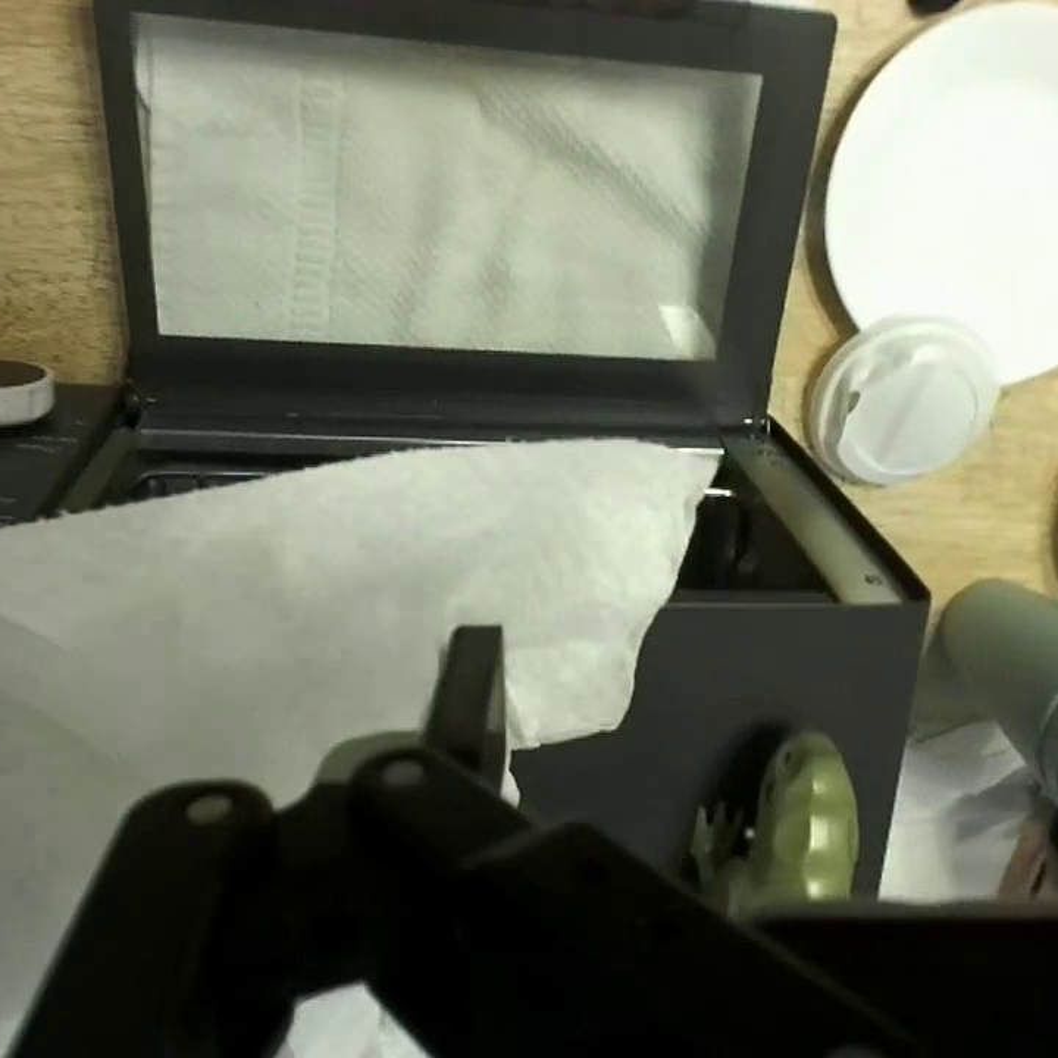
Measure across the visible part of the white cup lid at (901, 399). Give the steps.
True size ≈ 8.0 cm
Opposite edges: (867, 329), (937, 470)
Size in the image = sqrt((937 - 867)^2 + (470 - 329)^2) = 157 px
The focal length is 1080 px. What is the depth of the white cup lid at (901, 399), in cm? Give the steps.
Distance from the camera = focal length * true size / size in the image = 1080 * 8.0 / 157 = 55.0 cm
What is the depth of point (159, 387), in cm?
45.9
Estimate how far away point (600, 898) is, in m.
0.089
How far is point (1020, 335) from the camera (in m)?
0.537
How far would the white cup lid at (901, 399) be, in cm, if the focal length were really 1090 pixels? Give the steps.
Distance from the camera = focal length * true size / size in the image = 1090 * 8.0 / 157 = 55.5 cm
